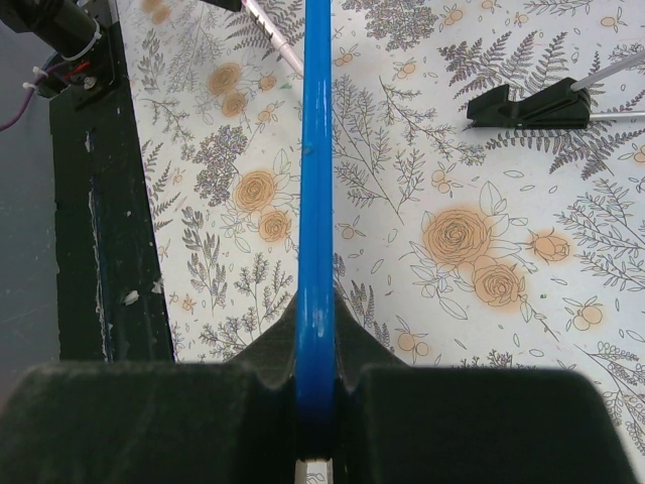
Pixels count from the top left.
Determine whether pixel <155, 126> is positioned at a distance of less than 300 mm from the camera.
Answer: Nope
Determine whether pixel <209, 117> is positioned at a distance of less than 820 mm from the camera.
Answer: Yep
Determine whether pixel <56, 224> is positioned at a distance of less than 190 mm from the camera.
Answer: Nope
